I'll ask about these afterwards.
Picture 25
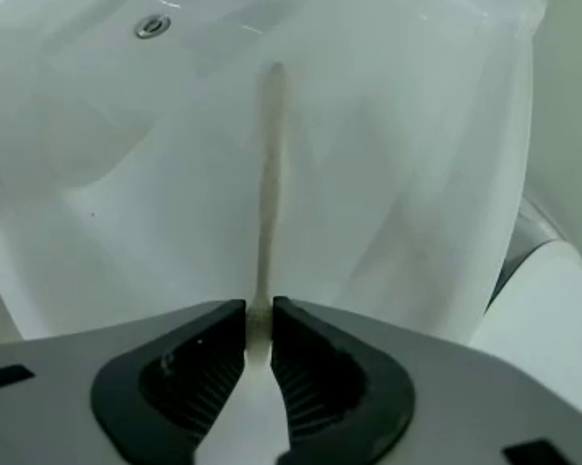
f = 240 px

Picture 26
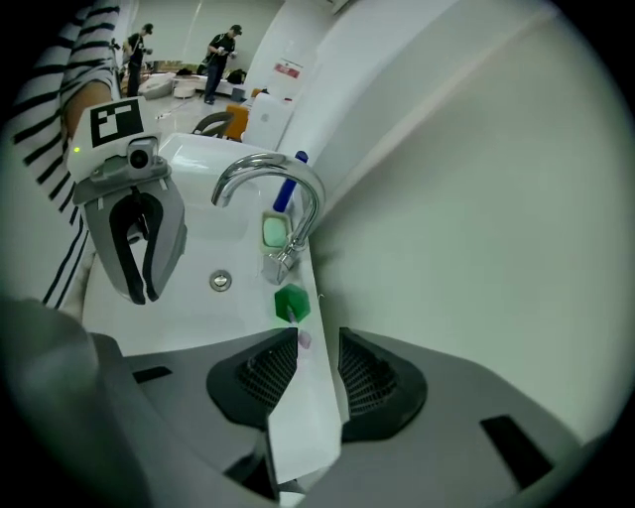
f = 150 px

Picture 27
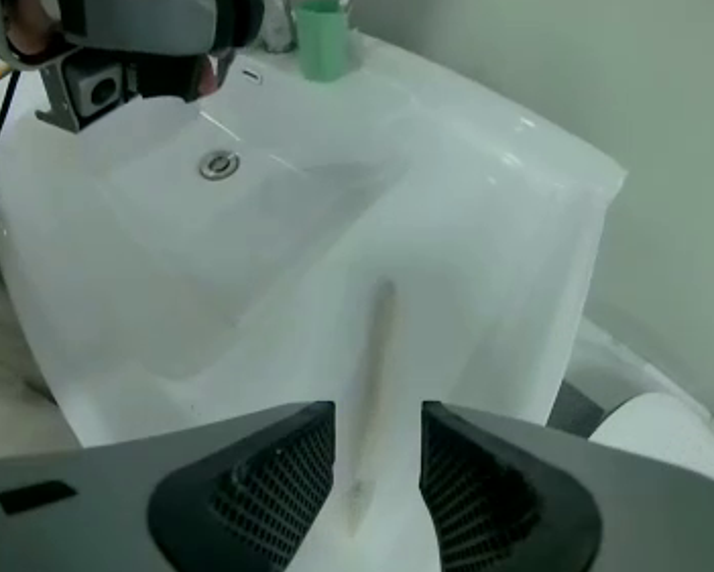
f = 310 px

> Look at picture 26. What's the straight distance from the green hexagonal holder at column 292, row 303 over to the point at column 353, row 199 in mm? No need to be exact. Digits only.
363
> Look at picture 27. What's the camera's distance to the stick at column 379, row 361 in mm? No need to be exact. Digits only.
220
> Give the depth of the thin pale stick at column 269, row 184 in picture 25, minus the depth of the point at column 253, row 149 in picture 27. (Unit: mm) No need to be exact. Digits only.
-339
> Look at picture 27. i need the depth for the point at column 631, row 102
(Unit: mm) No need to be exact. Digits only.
277
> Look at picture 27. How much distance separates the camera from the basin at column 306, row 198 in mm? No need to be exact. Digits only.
426
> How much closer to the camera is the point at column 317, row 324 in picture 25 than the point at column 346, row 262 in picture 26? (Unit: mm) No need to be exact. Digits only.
356
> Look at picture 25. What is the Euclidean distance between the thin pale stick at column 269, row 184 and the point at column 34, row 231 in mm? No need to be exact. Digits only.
160
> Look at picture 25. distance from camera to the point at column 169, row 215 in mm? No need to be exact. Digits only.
126
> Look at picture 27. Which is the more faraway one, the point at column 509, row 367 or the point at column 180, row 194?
point at column 180, row 194
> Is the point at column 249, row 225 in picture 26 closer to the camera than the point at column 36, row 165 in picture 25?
no
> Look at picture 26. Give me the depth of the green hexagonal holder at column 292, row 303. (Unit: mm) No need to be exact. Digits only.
247
